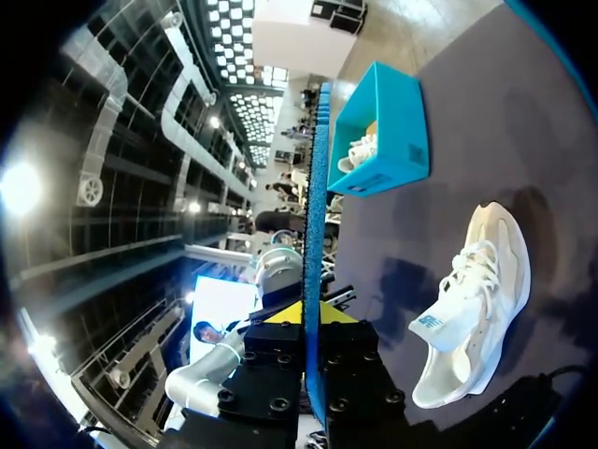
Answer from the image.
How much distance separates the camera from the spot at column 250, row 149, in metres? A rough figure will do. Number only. 7.23
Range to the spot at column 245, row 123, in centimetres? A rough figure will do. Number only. 666
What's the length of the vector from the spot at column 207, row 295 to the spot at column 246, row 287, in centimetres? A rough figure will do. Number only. 42
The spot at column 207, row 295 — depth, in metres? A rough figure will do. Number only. 1.72
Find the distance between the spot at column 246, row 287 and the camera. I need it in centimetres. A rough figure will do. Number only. 185
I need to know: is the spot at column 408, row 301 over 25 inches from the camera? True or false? False.
